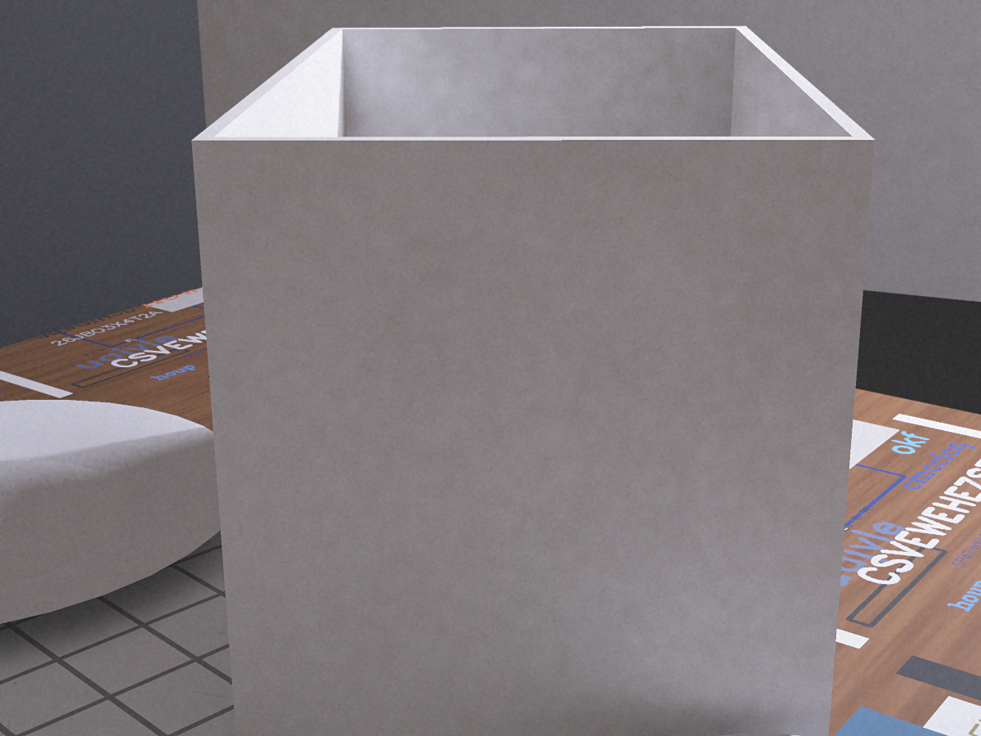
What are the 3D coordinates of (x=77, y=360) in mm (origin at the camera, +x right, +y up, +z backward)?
(-262, 5, -937)

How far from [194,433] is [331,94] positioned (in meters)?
0.201

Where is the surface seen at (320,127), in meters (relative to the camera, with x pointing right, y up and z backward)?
(-0.075, 0.106, -0.650)

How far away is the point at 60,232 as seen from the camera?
1072 mm

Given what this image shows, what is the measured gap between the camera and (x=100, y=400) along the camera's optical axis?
867 millimetres

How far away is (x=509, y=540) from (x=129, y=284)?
72.6 centimetres

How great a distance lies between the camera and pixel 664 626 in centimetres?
48.4

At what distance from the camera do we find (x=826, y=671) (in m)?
0.487

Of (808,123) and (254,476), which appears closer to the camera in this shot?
(254,476)

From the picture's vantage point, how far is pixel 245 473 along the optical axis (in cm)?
47.2

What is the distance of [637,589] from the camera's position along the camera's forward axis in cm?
48.0

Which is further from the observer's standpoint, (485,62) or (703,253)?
(485,62)

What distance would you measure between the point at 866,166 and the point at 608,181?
0.246ft

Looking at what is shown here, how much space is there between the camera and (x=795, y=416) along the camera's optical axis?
45.8 cm

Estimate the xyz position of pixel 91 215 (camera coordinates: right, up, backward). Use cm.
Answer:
(-29.5, 11.2, -109.1)

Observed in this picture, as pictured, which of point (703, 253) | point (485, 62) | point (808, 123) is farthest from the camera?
point (485, 62)

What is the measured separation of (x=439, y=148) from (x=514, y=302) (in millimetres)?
52

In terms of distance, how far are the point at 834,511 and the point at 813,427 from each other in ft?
0.097

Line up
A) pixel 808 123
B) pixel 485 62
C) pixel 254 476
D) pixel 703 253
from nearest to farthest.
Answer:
pixel 703 253, pixel 254 476, pixel 808 123, pixel 485 62

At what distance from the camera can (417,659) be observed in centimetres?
49.1

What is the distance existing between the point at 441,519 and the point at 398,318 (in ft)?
0.225

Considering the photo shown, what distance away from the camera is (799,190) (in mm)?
435

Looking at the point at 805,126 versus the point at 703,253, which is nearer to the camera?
the point at 703,253
